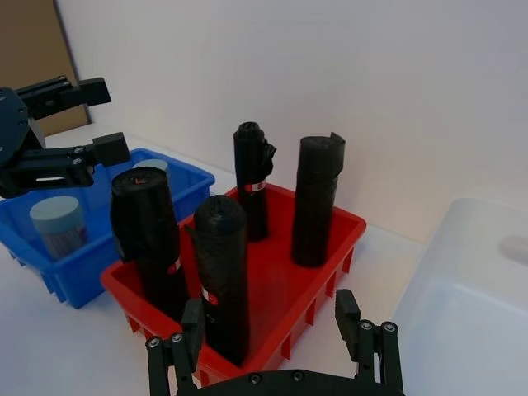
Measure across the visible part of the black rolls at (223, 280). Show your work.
Physical size ≈ 3.7 cm
Edge pixels: (200, 281), (247, 279)
Apparent size = √((247 - 200)² + (281 - 279)²) = 47 px
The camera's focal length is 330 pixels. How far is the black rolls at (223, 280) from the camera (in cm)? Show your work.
Depth = focal length · physical size / apparent size = 330 · 3.7 / 47 = 26.0 cm
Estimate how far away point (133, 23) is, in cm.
60.9
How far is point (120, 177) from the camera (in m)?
0.277
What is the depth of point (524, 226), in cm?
33.0
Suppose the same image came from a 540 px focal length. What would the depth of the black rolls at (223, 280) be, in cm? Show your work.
Depth = focal length · physical size / apparent size = 540 · 3.7 / 47 = 42.5 cm
